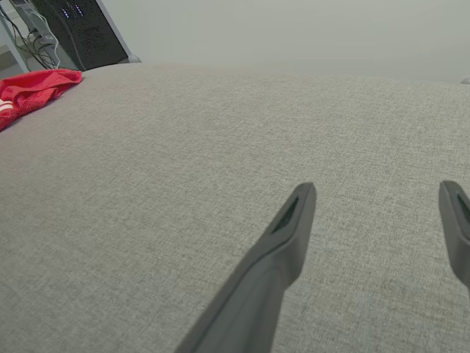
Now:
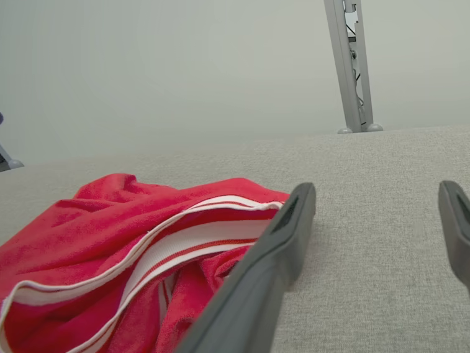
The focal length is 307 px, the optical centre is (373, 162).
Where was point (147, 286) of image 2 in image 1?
hidden
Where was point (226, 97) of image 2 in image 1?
[340, 17]
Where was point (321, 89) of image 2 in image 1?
[456, 21]
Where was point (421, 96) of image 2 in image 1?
out of view
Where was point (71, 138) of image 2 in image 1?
[184, 41]
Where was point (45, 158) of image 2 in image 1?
[160, 57]
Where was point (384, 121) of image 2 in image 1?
out of view
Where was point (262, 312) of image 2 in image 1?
on the gripper
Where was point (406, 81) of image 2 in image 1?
out of view
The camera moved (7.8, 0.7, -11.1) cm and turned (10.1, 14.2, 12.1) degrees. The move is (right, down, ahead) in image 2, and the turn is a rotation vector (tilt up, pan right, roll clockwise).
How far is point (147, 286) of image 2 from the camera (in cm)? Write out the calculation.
In image 1: hidden, so can't triangulate
Estimated depth: about 17.5 cm
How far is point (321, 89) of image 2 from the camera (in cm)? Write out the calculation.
In image 1: (456, 21)
Lens distortion: small
Corrected for the turn = (456, 21) rotated by (-10.1, -14.2, -12.1) degrees = (353, 79)
Disparity in x = 353 - 321 = 32 px
Pixels from centre = 353 - 373 = -20 px
Depth = (focal length * move right - pixels from centre * move ahead) / disparity = (307 * 7.8 - (-20) * (-11.1)) / 32 = (2394.6 - 222) / 32 = 2172.6 / 32 = 67.9 cm
